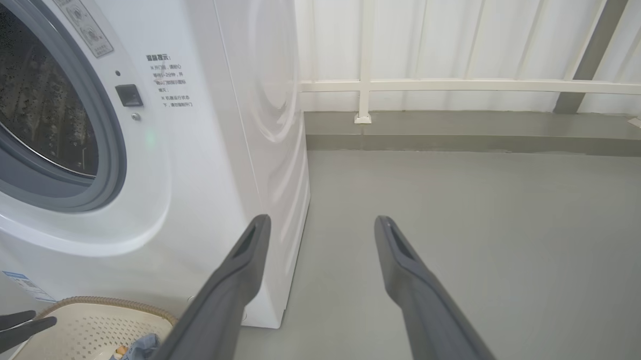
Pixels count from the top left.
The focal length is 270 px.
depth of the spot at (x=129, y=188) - 33.0 cm
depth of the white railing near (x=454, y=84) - 95.8 cm
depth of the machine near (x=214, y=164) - 27.1 cm
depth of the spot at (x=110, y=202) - 35.1 cm
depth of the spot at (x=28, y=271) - 45.1 cm
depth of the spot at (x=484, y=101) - 109.3 cm
